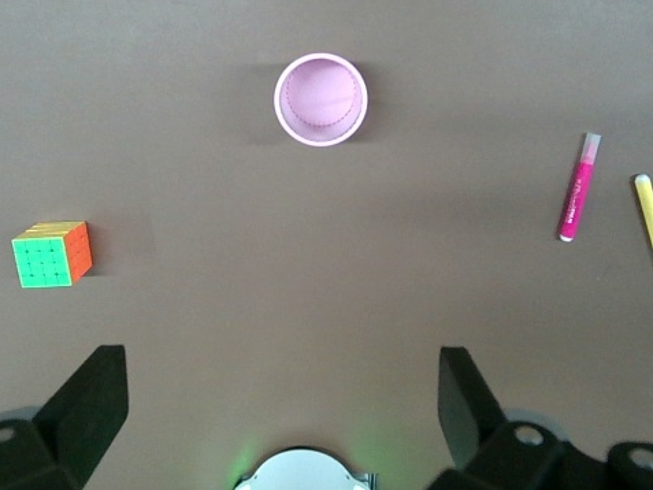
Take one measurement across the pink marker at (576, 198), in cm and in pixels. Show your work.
Actual span ~ 12.9 cm
Endpoints: (565, 239), (595, 134)
Span in the image = sqrt((595 - 565)**2 + (239 - 134)**2) = 109 px
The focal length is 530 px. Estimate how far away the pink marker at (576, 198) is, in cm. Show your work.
Distance = focal length * actual span / span in the image = 530 * 12.9 / 109 = 62.7 cm
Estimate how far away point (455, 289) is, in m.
0.659
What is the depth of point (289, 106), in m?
0.583
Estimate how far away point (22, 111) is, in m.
0.612
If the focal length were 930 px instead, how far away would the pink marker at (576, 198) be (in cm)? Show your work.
Distance = focal length * actual span / span in the image = 930 * 12.9 / 109 = 110.1 cm
